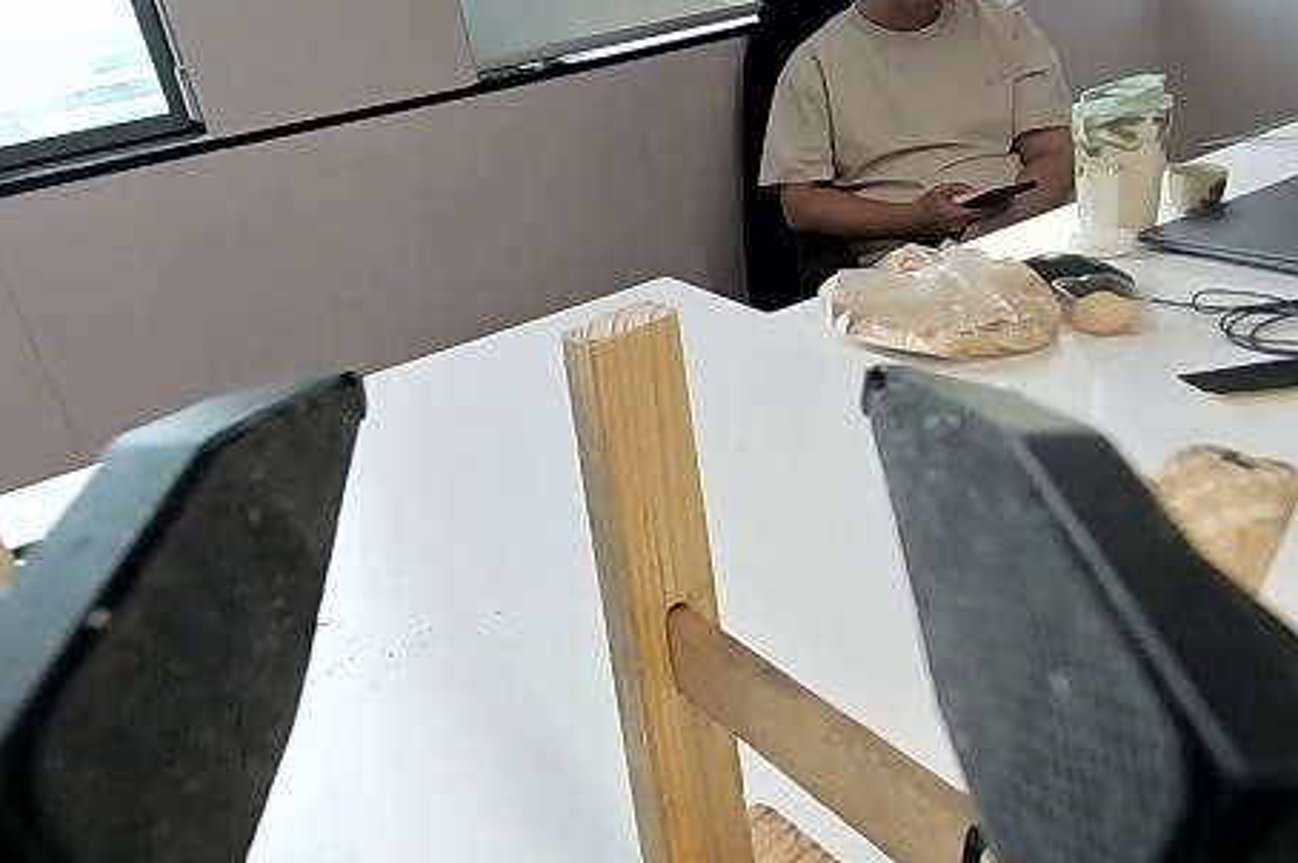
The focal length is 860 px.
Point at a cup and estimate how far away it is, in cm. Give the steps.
Position in the image: (1122, 150)
Opposite edges: (1122, 81), (1122, 232)
Apparent span = 232 - 81 = 151 px
Real span ≈ 14.6 cm
Depth = focal length × real span / apparent span = 860 × 14.6 / 151 = 83.2 cm
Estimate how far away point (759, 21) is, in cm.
167.2
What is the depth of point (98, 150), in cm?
138.4
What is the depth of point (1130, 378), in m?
0.627
